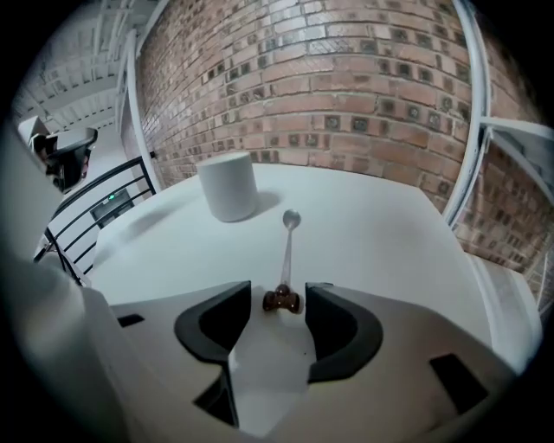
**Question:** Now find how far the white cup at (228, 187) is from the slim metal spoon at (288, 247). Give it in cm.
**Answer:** 10.9

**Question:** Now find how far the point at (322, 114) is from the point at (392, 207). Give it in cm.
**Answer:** 32.8

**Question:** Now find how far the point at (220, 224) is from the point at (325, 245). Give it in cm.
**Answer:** 15.9

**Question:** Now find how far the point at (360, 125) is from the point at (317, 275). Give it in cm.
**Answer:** 41.5

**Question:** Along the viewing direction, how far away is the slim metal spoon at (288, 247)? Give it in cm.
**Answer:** 15.1

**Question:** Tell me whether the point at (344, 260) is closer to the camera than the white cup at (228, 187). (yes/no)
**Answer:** Yes

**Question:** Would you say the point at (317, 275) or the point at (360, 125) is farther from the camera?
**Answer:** point at (360, 125)

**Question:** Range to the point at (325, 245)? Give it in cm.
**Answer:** 15.0

